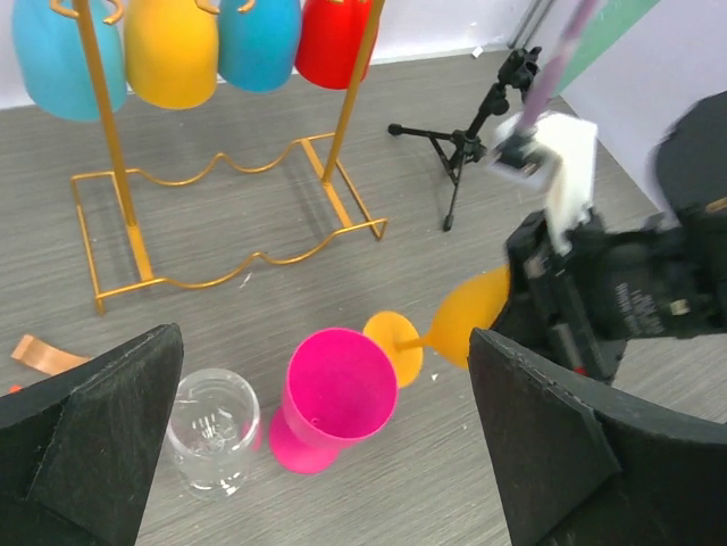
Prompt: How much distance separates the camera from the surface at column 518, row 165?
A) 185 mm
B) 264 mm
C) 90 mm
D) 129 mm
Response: B) 264 mm

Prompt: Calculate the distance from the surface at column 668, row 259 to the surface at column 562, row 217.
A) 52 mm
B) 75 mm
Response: A) 52 mm

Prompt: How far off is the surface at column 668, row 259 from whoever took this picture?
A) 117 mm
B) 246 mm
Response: B) 246 mm

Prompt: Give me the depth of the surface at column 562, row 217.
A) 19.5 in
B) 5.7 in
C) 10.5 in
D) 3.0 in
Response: C) 10.5 in

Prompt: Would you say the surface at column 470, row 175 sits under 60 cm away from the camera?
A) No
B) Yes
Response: A) No

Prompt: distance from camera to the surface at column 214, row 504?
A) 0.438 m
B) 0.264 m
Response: A) 0.438 m

